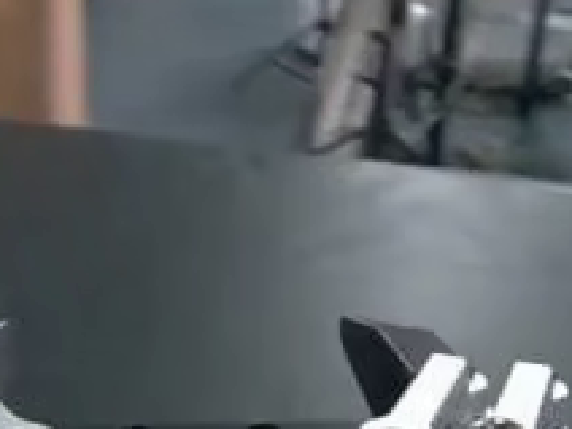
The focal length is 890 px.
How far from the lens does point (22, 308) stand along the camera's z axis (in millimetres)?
426

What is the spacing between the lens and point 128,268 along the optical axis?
18.56 inches

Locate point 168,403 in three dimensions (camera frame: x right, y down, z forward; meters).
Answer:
(-0.050, 0.078, 0.374)

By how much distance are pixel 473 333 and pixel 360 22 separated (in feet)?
6.999

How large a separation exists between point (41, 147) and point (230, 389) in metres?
0.290

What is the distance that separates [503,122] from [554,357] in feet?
9.629

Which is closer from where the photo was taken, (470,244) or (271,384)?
(271,384)

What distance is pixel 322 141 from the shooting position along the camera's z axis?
2.681m

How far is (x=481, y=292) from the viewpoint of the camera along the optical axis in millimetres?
486

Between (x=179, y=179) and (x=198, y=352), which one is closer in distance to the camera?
(x=198, y=352)

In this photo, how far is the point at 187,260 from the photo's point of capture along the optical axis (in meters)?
0.484

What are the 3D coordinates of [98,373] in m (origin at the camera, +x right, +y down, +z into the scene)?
(-0.082, 0.069, 0.386)

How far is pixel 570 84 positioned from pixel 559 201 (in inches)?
130.28

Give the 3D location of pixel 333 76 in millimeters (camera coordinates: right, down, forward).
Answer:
(136, -423, 2750)

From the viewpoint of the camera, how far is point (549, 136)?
3.197 meters

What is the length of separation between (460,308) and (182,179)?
20.2 centimetres

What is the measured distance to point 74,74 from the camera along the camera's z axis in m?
1.608

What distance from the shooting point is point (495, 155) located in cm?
294.4

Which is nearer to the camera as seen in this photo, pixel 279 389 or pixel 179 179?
pixel 279 389

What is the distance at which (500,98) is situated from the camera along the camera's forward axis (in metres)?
3.556
